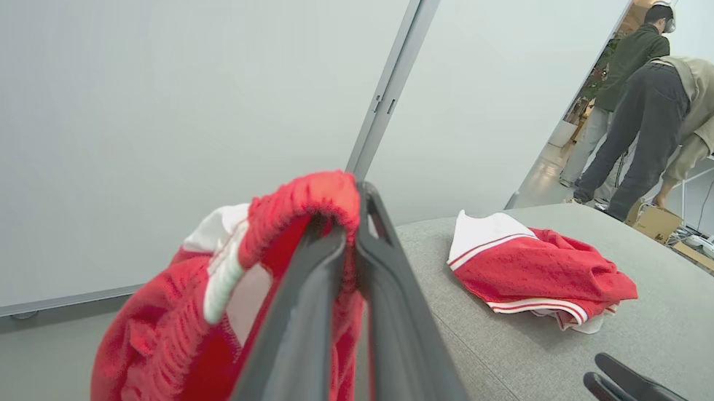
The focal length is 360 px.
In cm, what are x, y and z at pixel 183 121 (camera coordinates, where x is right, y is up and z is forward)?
(-25.7, 11.8, 50.9)

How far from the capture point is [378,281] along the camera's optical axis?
76 mm

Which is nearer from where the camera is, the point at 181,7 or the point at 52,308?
the point at 181,7

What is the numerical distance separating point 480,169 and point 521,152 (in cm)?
25.7

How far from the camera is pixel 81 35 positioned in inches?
14.69

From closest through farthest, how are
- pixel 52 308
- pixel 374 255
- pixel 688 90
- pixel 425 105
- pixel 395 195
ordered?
1. pixel 374 255
2. pixel 52 308
3. pixel 425 105
4. pixel 395 195
5. pixel 688 90

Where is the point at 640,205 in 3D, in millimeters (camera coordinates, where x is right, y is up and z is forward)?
(1750, -30, 2235)

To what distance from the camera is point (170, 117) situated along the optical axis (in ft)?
1.618

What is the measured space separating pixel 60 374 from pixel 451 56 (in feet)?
3.097

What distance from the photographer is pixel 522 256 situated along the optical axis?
17.83 inches

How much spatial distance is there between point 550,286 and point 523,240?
2.71 inches

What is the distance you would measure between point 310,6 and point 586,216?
3.127 ft

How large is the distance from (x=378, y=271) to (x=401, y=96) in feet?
2.468

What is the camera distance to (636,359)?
1.524 ft

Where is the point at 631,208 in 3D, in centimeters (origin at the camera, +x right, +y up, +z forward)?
(159.6, -4.5, 210.6)

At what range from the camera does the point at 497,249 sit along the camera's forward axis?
1.559ft

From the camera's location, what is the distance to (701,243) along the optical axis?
2.243 metres

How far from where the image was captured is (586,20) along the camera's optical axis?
1.103 metres

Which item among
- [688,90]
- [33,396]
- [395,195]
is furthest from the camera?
[688,90]

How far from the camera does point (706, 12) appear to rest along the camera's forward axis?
3.109 m

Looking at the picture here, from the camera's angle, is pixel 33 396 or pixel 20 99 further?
pixel 33 396

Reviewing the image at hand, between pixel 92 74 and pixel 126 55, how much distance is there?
1.85 inches

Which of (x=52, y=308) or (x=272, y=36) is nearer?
(x=272, y=36)
